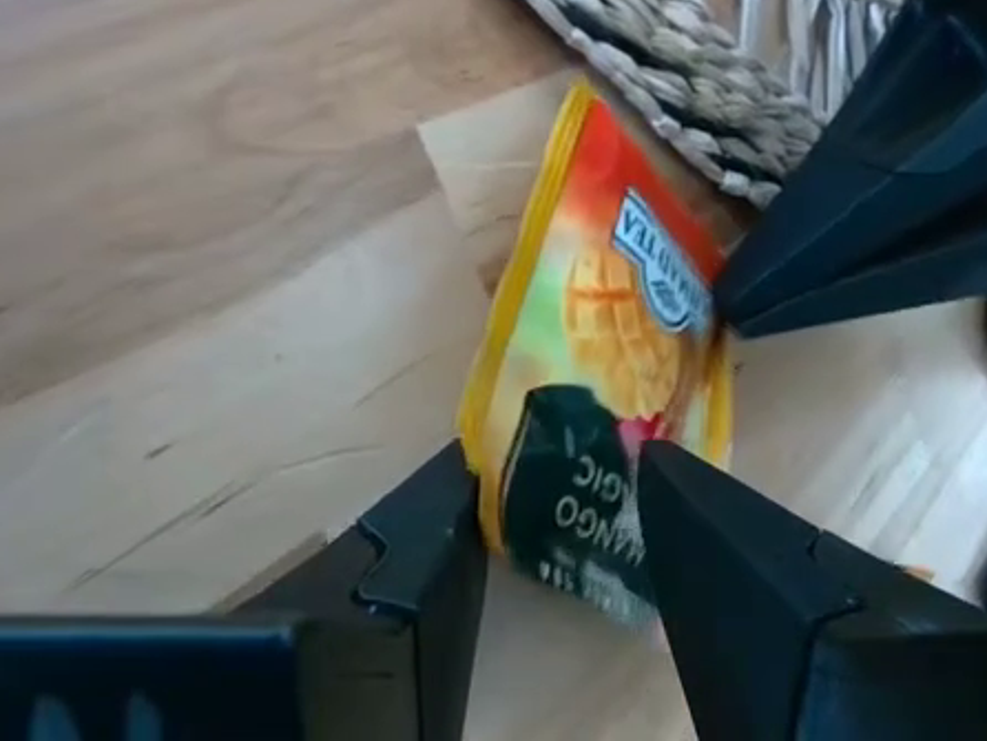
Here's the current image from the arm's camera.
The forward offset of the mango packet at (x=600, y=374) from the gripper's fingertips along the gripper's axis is 0.005m.
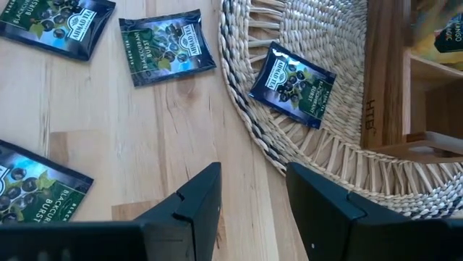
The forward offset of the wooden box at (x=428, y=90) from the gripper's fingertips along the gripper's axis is 0.154m.
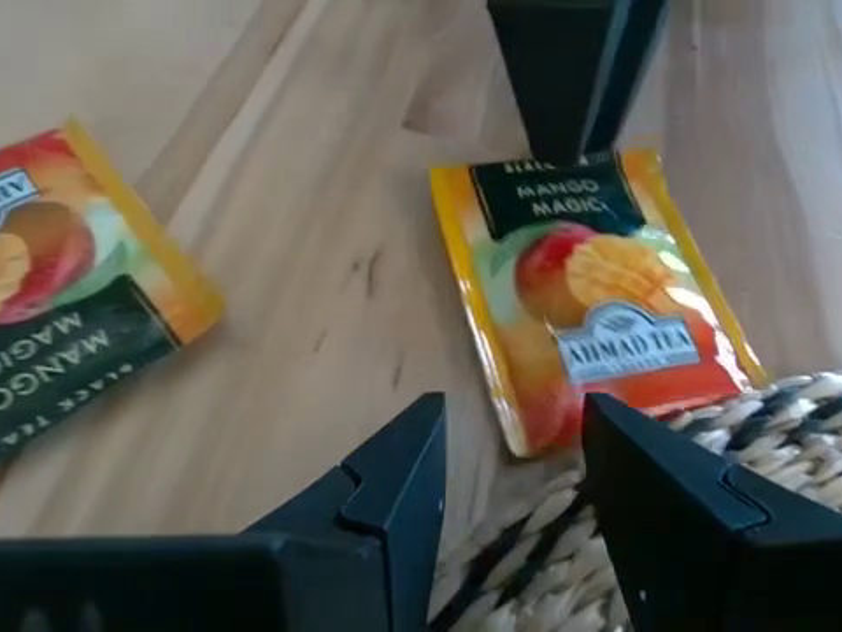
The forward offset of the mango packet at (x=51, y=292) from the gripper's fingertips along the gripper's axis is 0.016m.
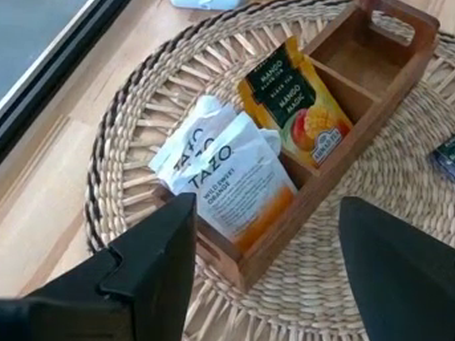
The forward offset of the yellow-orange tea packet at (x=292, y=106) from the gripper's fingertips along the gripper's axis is 0.202m.
